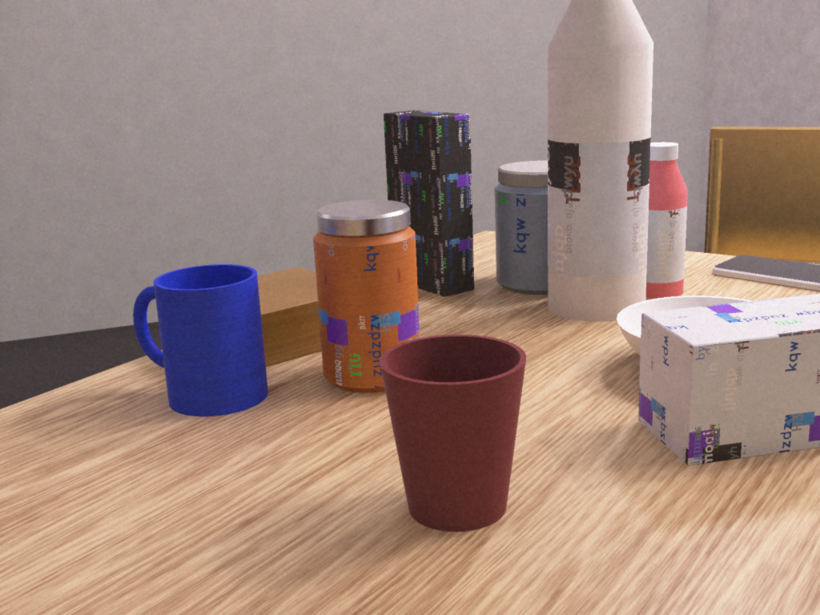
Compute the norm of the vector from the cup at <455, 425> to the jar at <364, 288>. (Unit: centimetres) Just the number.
21.0
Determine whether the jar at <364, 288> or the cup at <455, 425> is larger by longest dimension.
jar
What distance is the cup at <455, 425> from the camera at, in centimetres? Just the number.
45.9
